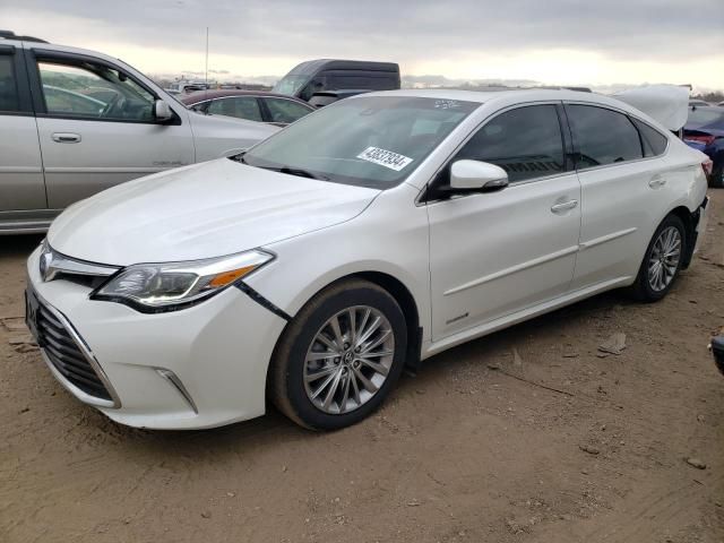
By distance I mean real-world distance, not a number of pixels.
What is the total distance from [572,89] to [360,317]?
2.58 metres

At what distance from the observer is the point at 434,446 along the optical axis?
9.96ft

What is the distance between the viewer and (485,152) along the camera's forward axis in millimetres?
3596

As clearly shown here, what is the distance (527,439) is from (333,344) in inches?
41.3

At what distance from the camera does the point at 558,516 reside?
8.55ft

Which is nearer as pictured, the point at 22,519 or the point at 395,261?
the point at 22,519

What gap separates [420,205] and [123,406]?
1.65 metres

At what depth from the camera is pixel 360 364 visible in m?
3.13

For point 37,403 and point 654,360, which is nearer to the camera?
point 37,403

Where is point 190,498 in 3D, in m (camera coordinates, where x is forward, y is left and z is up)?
(2.62, 0.69, -0.91)

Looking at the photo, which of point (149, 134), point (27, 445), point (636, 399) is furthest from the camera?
point (149, 134)

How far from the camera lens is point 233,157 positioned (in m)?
4.24

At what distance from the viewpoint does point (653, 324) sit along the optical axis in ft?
15.3

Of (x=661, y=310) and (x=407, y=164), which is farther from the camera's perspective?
(x=661, y=310)

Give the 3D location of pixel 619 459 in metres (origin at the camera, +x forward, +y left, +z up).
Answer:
(3.00, -1.19, -0.87)

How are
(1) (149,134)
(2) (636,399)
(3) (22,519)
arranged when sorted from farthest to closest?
(1) (149,134)
(2) (636,399)
(3) (22,519)

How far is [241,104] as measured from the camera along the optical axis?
9477 mm

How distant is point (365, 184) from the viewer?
10.8ft

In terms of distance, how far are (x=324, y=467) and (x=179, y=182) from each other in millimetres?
1771

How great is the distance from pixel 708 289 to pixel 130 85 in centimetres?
533

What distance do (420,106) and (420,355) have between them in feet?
4.85

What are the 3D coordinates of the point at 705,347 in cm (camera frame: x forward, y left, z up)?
(432, -228, -51)

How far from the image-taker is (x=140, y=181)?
385 centimetres
